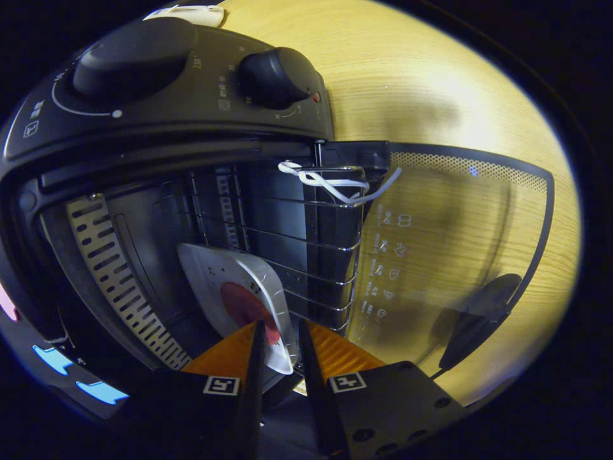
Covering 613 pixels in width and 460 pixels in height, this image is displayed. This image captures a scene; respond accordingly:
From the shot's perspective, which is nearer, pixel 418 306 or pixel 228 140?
pixel 228 140

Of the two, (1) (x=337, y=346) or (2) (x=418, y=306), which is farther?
(2) (x=418, y=306)

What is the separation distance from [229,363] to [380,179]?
0.14m

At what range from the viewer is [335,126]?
0.14m

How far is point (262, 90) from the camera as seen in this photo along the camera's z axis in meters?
0.07

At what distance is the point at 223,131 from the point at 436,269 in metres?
0.17

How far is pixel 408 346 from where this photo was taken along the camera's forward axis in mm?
175

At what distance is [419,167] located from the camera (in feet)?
0.41

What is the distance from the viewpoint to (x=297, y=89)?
2.68 inches

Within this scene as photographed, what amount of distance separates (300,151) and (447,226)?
119 mm

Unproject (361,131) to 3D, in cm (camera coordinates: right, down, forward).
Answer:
(4.3, -8.4, 13.7)

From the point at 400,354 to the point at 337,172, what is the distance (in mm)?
231

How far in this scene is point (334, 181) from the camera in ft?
0.33

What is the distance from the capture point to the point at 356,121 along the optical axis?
0.443 feet

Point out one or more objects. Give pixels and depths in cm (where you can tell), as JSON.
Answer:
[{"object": "white plate", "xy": [253, 286]}, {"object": "wooden table", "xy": [408, 70]}, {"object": "open toaster oven", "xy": [166, 147], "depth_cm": 5.1}]

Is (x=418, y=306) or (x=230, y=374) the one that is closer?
(x=230, y=374)

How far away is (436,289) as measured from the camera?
0.15 meters

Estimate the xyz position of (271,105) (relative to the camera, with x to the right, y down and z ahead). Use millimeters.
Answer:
(-13, -63, 76)
